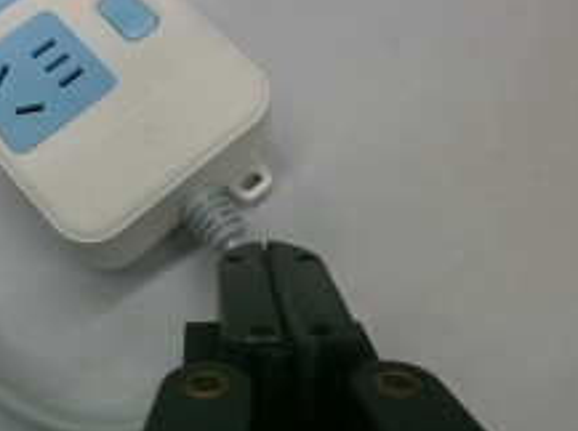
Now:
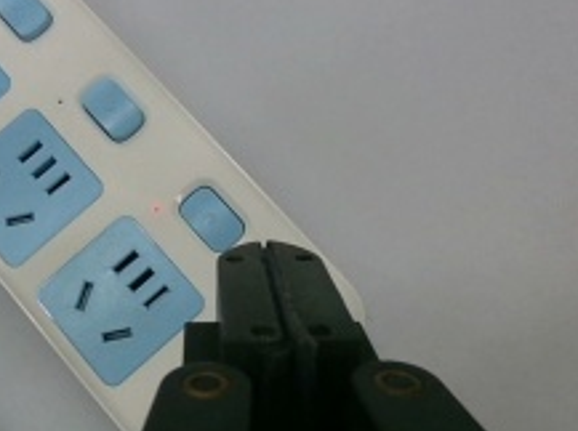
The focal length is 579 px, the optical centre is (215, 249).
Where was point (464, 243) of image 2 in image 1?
[376, 77]
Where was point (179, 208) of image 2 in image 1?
[98, 5]
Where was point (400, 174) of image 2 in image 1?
[316, 19]
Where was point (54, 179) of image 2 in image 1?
out of view
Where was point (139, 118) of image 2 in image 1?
out of view
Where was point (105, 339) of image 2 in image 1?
[17, 113]
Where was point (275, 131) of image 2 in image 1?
out of view
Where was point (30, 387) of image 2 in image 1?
out of view
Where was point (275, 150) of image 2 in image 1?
out of view
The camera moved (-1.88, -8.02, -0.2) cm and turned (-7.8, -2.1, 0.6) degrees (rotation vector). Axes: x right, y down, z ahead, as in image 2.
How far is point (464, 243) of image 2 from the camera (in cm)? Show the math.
Match in image 1: (376, 77)
Lens distortion: small
Corrected for the turn = (376, 77) rotated by (7.8, 2.1, -0.6) degrees = (406, -17)
Parallax in y = -17 - 243 = -260 px
Pixels from centre = -17 - 249 = -266 px
Depth = (focal length * move down - pixels from centre * move ahead) / parallax = (579 * (-8.02) - (-266) * (-0.2)) / (-260) = (-4643.58 - 53.2) / (-260) = -4696.78 / (-260) = 18.1 cm
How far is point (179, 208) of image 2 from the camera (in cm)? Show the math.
Match in image 1: (98, 5)
Lens distortion: small
Corrected for the turn = (98, 5) rotated by (7.8, 2.1, -0.6) degrees = (109, -91)
Parallax in y = -91 - 208 = -299 px
Pixels from centre = -91 - 249 = -340 px
Depth = (focal length * move down - pixels from centre * move ahead) / parallax = (579 * (-8.02) - (-340) * (-0.2)) / (-299) = (-4643.58 - 68) / (-299) = -4711.58 / (-299) = 15.8 cm
